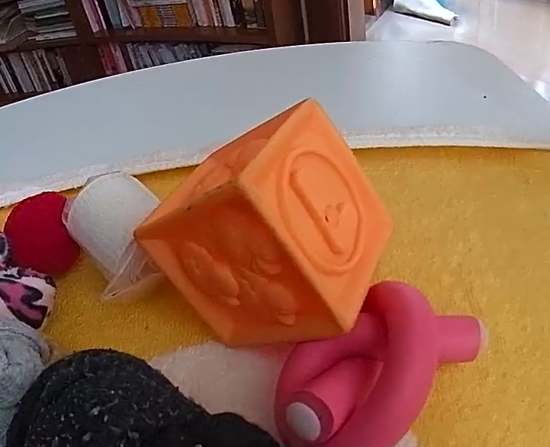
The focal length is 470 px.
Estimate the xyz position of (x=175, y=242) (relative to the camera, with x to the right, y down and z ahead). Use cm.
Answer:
(-3.1, 0.6, 14.3)

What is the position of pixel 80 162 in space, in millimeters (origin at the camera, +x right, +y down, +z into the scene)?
(-120, -43, 280)

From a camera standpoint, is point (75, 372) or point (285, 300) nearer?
point (75, 372)

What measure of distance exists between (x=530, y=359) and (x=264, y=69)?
0.284 meters

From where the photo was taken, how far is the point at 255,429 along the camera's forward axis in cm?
11.4

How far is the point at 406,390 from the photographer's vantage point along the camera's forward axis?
0.374 ft

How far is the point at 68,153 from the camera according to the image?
0.954 ft

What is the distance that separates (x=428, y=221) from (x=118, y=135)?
0.666 ft

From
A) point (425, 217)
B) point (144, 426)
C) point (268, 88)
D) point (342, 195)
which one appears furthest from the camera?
point (268, 88)

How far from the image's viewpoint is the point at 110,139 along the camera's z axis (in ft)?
0.973

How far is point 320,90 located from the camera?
0.322 metres

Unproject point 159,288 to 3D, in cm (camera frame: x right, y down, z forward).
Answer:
(-4.6, 2.6, 18.2)

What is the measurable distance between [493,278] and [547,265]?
0.103 ft

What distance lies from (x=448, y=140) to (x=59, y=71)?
6.712 feet

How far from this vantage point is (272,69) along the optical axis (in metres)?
0.358

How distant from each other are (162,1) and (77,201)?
5.153 feet

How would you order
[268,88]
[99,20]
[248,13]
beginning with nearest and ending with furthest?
1. [268,88]
2. [248,13]
3. [99,20]

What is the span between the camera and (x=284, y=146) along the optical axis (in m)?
0.130

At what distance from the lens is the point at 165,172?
0.244m

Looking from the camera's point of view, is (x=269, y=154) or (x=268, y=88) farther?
(x=268, y=88)

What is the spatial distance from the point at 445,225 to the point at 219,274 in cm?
11.4

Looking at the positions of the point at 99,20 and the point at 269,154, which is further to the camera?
the point at 99,20

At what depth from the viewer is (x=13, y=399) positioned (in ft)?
0.351
